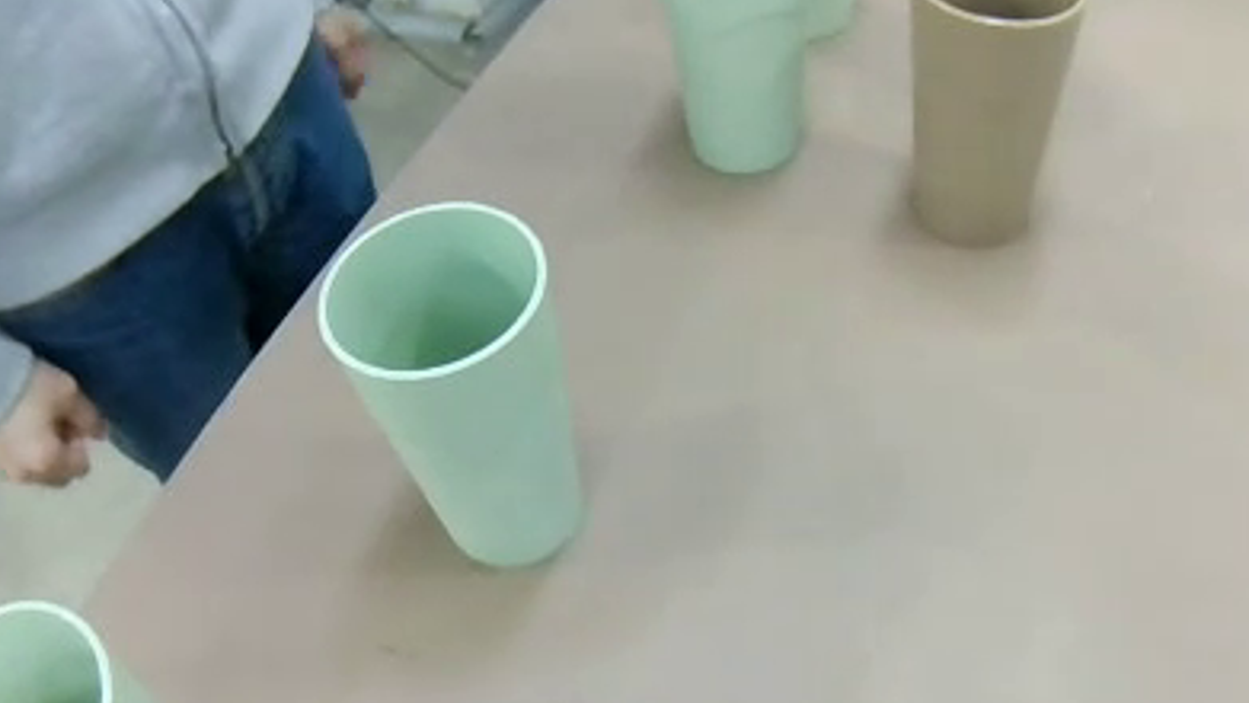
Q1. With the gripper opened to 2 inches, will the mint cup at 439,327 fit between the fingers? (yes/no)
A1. no

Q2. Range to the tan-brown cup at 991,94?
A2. roughly 20.1 inches

